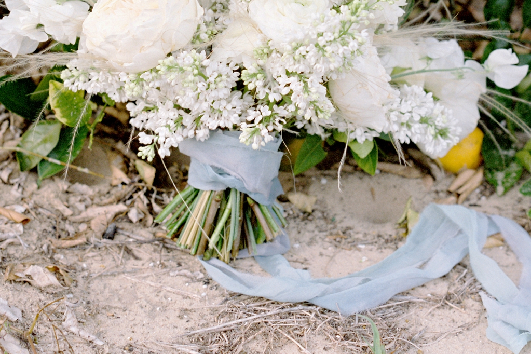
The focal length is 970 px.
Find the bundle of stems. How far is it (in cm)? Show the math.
Location: (220, 223)
Edge pixels: (156, 218), (285, 225)
Size in the image = √((285 - 156)² + (225 - 218)²) = 129 px
True size ≈ 10.1 cm
Depth = focal length · true size / size in the image = 970 · 10.1 / 129 = 75.9 cm
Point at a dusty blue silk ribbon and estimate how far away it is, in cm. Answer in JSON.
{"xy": [419, 270], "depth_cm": 74.4}
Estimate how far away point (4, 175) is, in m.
0.80
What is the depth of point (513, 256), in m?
0.79
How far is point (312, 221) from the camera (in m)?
0.82
